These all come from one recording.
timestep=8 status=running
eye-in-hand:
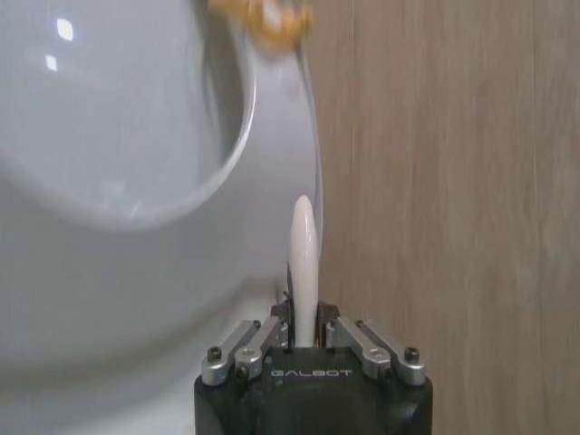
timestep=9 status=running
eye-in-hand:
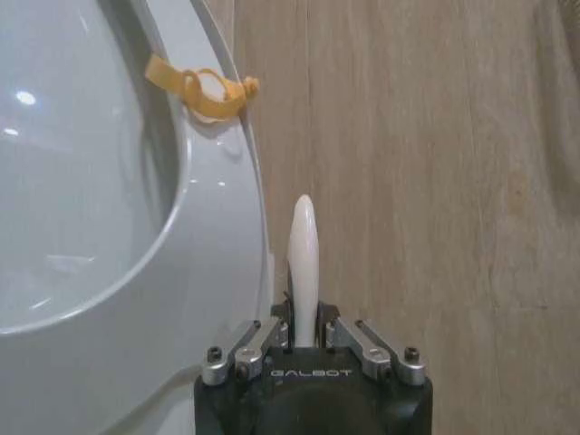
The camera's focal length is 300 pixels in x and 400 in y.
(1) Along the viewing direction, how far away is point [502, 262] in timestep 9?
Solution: approximately 37.3 centimeters
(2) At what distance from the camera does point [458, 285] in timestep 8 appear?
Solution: approximately 42.3 centimeters
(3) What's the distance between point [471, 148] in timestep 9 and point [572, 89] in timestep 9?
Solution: approximately 11.2 centimeters
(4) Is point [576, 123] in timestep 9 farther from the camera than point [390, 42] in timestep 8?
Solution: nope
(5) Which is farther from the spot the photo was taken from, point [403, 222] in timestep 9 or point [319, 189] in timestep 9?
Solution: point [319, 189] in timestep 9
